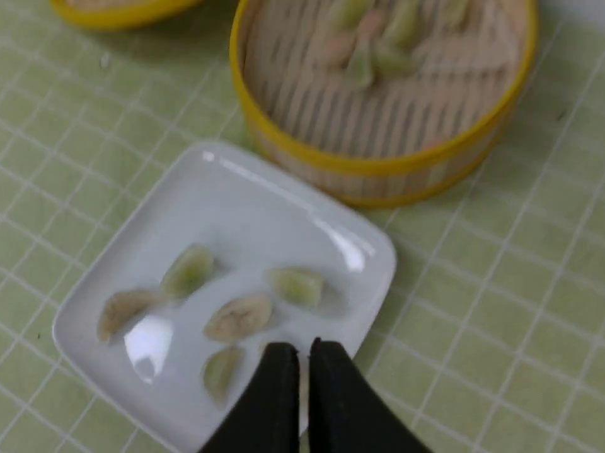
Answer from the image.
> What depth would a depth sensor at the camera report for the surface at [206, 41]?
23.9 inches
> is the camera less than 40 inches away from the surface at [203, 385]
yes
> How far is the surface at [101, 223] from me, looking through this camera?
21.2 inches
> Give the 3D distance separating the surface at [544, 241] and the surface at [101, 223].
15.7 inches
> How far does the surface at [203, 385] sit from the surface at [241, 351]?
1.6 inches
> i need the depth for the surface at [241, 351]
18.7 inches
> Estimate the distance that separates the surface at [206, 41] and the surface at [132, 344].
12.8 inches
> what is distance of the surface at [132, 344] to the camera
19.2 inches
